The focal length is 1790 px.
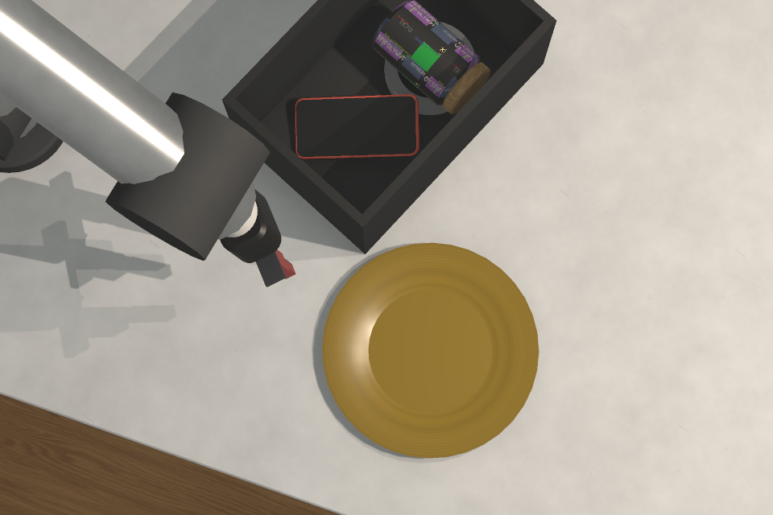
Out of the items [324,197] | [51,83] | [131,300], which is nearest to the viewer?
[51,83]

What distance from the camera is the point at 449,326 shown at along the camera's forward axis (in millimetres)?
1993

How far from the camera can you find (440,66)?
1944 millimetres

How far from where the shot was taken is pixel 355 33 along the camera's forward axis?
2050mm

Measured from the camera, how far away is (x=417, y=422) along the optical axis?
197.2cm

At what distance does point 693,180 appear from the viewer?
6.639 feet

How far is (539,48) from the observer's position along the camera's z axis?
6.321ft

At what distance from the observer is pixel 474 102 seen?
1.864 m

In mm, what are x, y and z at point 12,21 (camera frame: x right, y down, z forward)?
(-305, -193, 1458)

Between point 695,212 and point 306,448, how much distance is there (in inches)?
20.12

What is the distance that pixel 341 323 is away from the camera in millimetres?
1985

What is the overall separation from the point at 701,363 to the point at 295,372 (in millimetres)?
452

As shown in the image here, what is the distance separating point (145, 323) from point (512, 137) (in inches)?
18.27

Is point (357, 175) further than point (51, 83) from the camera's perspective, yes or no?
Yes

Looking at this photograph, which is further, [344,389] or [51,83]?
[344,389]

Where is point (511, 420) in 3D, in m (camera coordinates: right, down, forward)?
(0.137, 0.179, 1.964)

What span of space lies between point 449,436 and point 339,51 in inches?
18.00
